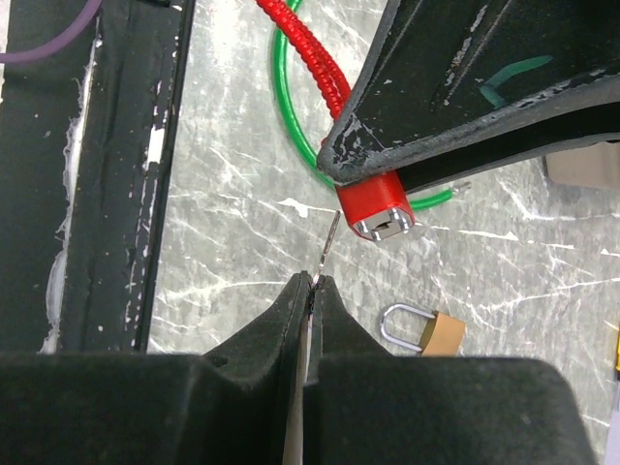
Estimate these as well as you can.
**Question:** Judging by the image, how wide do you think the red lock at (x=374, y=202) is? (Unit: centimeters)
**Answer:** 1.9

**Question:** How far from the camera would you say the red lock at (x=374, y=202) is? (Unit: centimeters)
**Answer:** 12.4

